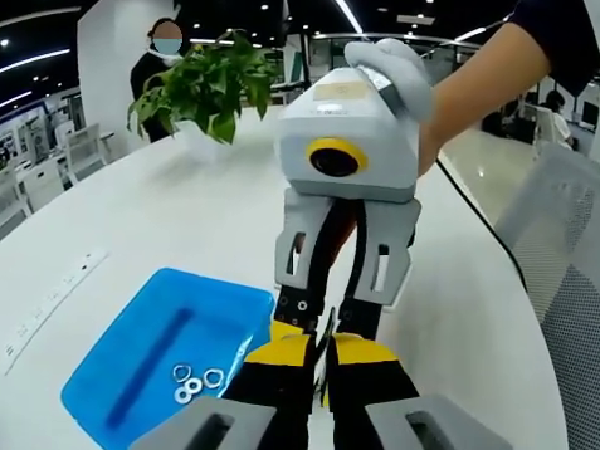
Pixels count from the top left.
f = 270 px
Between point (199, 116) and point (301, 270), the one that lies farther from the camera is point (199, 116).
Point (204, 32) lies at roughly 3.61m from the camera.
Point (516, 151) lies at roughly 3.42m from the camera.
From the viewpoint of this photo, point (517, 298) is 0.21m away.
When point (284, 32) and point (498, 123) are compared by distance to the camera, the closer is point (284, 32).
